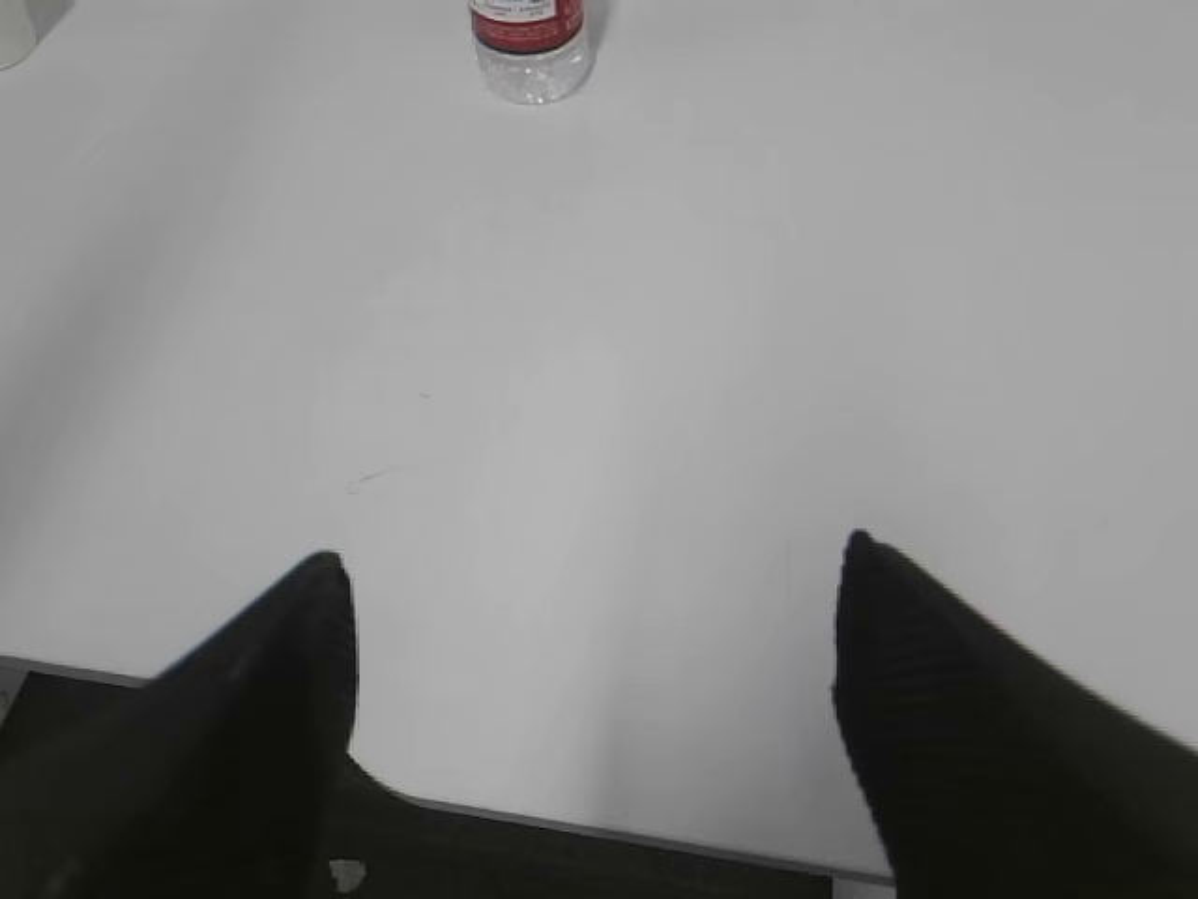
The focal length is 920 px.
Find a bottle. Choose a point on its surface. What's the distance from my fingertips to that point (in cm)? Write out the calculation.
Where the fingertips would meet: at (594, 608), depth ~ 12.1 cm
Bottle: at (534, 47), depth ~ 49.4 cm
Ahead = object depth - fingertip depth = 49.4 - 12.1 = 37.3 cm
Right of the fingertips ~ -3.6 cm
Down from the fingertips ~ -22.2 cm
Distance = sqrt(ahead**2 + right**2 + down**2) = sqrt(37.3**2 + (-3.6)**2 + (-22.2)**2) = 43.6 cm
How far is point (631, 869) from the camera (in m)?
0.333
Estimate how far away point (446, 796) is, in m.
0.319
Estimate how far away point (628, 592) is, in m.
0.356
